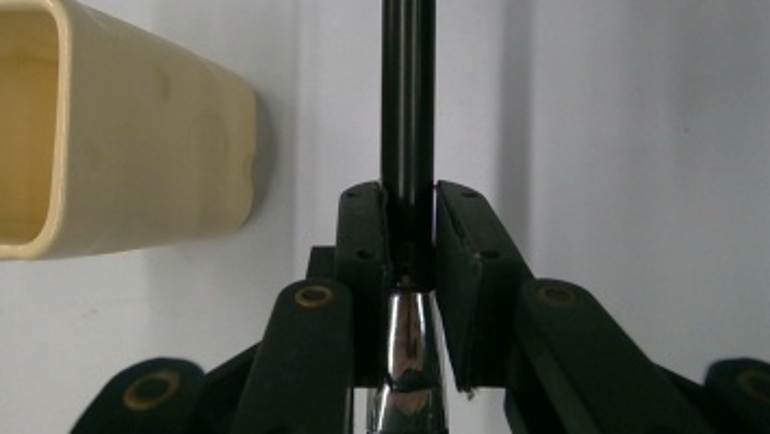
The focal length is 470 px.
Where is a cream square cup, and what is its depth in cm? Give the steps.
Pixel: (77, 129)
Edge pixels: (78, 5), (78, 254)
Size in pixels = 254 - 5 = 249 px
True size: about 7.5 cm
Distance from the camera = focal length * true size / size in pixels = 470 * 7.5 / 249 = 14.2 cm
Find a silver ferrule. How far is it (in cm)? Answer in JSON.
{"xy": [406, 409], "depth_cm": 8.6}
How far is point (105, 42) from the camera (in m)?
0.143
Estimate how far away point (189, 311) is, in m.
0.252
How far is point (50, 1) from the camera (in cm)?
13.5
